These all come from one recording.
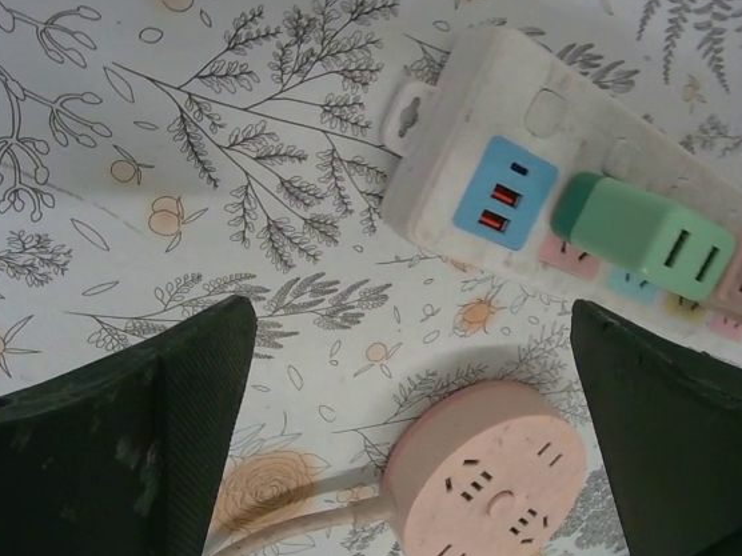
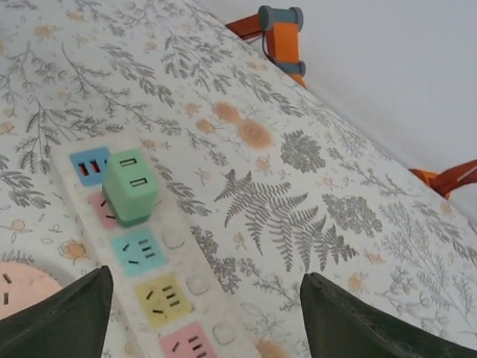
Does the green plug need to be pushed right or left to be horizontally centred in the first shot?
left

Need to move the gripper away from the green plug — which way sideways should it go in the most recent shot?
right

